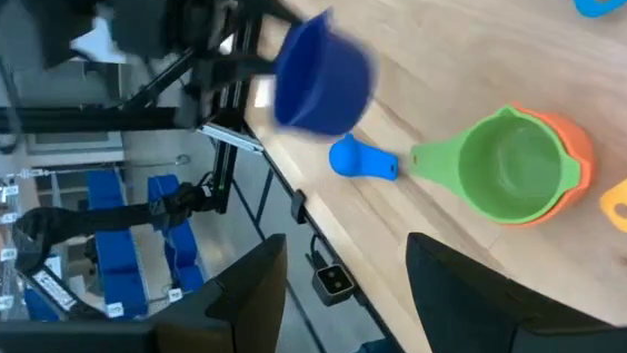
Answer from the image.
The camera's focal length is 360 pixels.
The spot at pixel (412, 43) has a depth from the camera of 38 cm.
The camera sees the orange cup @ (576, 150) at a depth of 23 cm.
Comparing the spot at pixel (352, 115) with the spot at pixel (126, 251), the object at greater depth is the spot at pixel (126, 251).
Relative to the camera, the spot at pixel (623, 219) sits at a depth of 23 cm.
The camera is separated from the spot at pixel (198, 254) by 362 cm.
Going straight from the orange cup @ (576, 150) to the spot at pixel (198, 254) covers 374 cm.
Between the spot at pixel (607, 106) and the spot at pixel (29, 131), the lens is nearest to the spot at pixel (607, 106).
